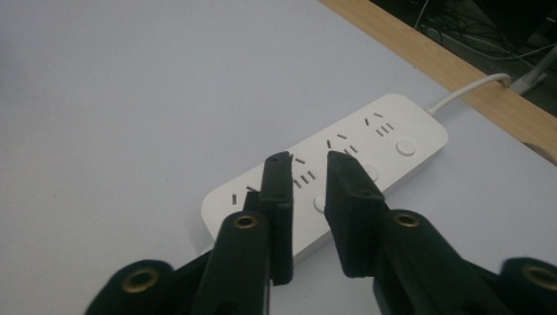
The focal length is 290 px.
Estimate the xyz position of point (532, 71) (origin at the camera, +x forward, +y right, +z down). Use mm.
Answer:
(1310, 1176, -396)

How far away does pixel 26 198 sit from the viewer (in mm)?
214

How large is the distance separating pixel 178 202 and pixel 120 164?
6.3cm

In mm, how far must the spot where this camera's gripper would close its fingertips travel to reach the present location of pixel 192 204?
135

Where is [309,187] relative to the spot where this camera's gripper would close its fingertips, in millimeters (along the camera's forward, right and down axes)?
(86, 13, 14)

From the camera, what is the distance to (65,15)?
0.35 metres

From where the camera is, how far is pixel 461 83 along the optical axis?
0.33 meters

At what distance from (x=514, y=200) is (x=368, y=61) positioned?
0.645 feet

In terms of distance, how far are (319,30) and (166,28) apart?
0.617 ft

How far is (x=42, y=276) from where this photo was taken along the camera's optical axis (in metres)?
0.19

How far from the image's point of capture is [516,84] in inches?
53.73

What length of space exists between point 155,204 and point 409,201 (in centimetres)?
20.2

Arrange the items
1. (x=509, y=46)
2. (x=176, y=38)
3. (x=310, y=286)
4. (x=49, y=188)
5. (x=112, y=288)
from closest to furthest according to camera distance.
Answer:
(x=112, y=288) → (x=310, y=286) → (x=49, y=188) → (x=176, y=38) → (x=509, y=46)

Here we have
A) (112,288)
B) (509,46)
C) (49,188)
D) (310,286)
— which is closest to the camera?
(112,288)

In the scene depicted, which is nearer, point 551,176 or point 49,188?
point 49,188

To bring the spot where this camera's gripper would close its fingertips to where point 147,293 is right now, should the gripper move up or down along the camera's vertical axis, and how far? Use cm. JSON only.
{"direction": "down", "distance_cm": 2.0}

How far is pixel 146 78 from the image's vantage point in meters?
0.29

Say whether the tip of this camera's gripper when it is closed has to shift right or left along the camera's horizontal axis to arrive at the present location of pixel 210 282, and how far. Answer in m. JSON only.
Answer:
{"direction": "left", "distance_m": 0.021}

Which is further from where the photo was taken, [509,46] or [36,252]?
[509,46]

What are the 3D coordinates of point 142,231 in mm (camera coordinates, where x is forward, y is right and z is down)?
(207, -98, 54)

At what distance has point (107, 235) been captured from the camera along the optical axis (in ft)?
0.67

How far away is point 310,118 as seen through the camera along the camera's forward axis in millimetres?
275

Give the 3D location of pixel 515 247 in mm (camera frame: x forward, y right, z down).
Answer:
(217, 182, 69)

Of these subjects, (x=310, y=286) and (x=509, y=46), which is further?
(x=509, y=46)

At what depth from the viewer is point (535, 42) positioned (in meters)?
1.47

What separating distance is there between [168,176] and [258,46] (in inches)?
7.45

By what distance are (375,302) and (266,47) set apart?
0.28 metres
